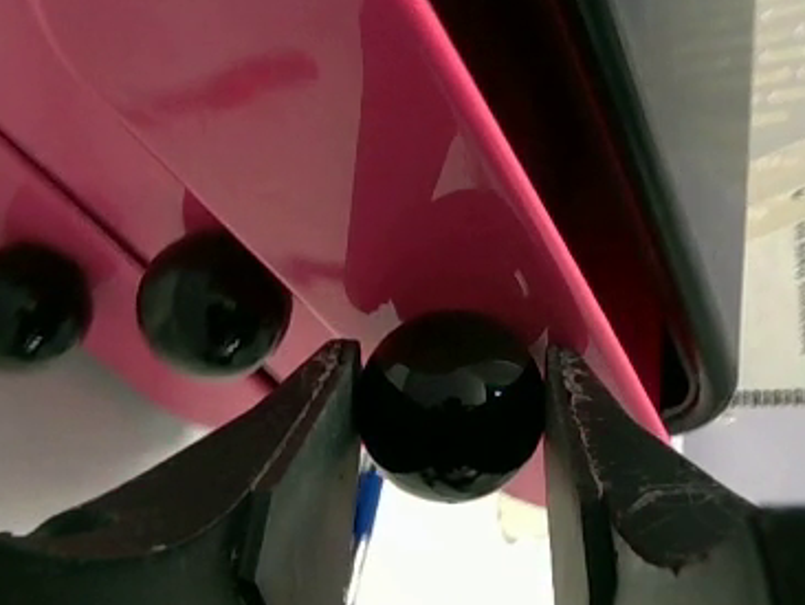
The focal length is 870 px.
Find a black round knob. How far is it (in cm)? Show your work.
Pixel: (449, 397)
Opposite edges: (384, 473), (518, 339)
Size in the image = sqrt((518 - 384)^2 + (473 - 339)^2) = 190 px
True size ≈ 2.9 cm
Distance = focal length * true size / size in the image = 870 * 2.9 / 190 = 13.3 cm
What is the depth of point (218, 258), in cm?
17.4
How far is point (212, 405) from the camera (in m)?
0.26
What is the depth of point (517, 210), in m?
0.12
